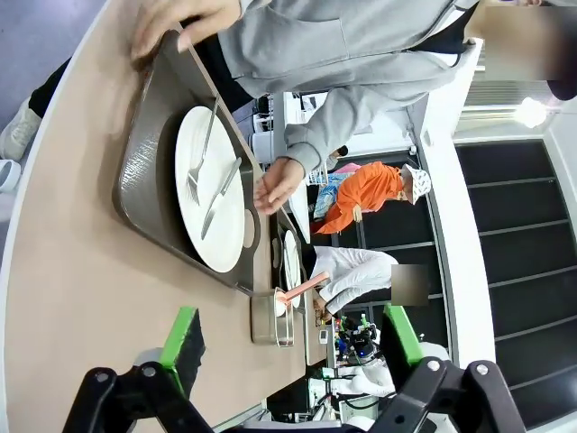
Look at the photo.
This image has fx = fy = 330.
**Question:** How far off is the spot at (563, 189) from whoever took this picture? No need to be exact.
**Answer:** Approx. 147 inches.

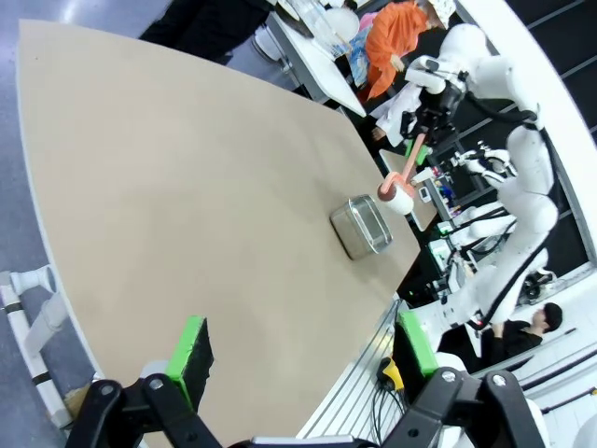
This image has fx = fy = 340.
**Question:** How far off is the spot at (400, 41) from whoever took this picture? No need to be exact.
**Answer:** Approx. 70 inches.

